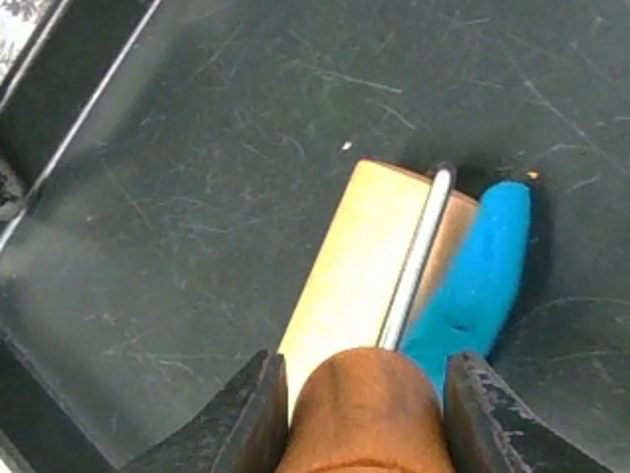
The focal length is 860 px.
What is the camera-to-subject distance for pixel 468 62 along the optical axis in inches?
9.74

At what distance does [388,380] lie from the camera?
0.411ft

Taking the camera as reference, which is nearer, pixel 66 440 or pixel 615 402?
pixel 615 402

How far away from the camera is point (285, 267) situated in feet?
0.886

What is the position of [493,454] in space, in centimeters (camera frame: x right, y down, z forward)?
(2.0, 2.5, 9.6)

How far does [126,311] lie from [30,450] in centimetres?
5.5

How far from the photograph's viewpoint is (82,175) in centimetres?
31.2

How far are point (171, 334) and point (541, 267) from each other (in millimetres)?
125

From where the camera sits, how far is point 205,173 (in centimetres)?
28.7

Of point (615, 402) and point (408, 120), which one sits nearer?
point (615, 402)

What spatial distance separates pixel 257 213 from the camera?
0.907ft

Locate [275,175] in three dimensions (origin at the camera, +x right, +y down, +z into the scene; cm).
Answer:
(-1.2, -1.9, 27.4)

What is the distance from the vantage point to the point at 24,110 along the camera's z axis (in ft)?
0.979

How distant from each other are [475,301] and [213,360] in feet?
0.335

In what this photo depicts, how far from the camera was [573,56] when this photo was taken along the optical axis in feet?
0.766

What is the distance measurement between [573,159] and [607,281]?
3.4 centimetres

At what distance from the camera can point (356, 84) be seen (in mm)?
263

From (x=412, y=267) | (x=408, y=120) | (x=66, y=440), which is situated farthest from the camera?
(x=66, y=440)

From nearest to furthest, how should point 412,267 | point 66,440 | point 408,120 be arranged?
point 412,267 → point 408,120 → point 66,440

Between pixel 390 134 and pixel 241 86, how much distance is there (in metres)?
0.056

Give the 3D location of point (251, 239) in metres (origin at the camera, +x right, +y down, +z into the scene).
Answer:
(-0.020, 0.001, 0.277)

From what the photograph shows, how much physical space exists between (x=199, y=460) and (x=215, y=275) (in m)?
0.187
